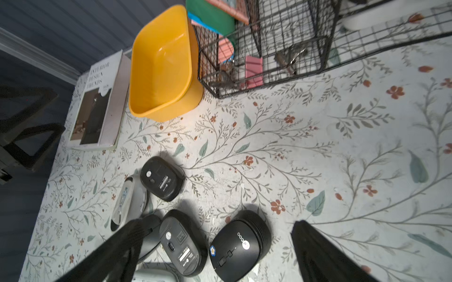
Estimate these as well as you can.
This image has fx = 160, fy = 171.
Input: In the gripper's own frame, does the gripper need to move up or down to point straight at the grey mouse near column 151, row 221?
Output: Down
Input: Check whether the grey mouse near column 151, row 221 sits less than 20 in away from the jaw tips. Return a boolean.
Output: True
